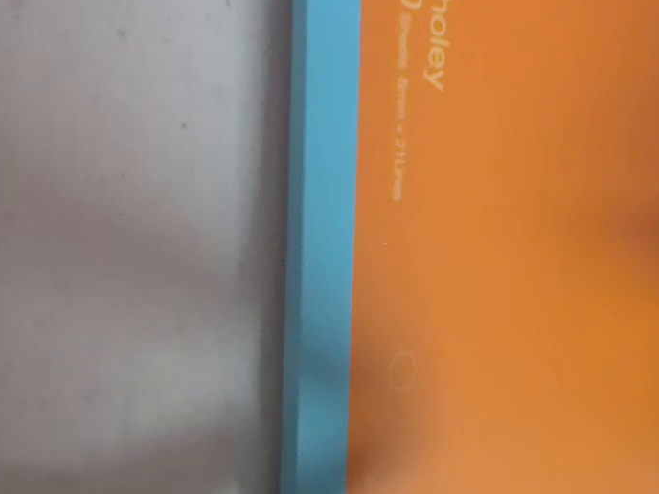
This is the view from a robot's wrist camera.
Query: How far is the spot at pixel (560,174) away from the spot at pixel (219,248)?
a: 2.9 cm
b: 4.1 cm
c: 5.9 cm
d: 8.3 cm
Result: d: 8.3 cm
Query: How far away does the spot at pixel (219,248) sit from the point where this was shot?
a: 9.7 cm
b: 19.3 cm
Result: a: 9.7 cm
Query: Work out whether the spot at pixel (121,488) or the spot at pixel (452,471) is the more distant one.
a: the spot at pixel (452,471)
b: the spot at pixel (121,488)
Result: a: the spot at pixel (452,471)
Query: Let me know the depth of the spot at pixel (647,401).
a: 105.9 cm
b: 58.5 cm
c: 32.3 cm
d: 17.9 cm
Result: d: 17.9 cm
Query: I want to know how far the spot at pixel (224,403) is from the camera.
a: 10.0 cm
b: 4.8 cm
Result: a: 10.0 cm
